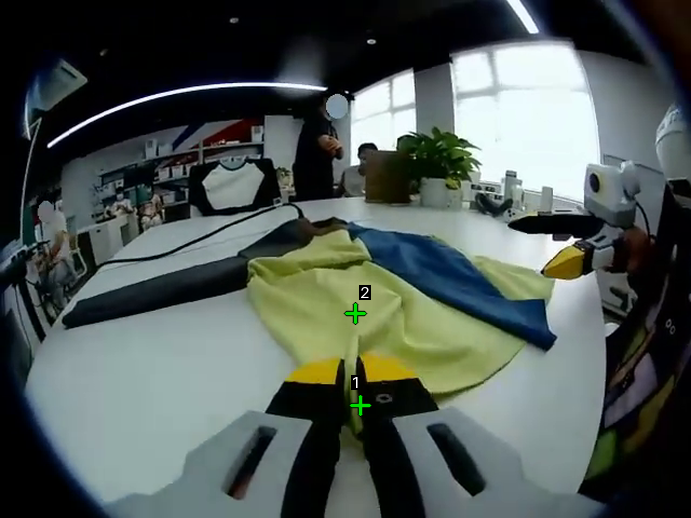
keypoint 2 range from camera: 160 mm
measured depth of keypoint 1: 85 mm
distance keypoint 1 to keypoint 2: 79 mm
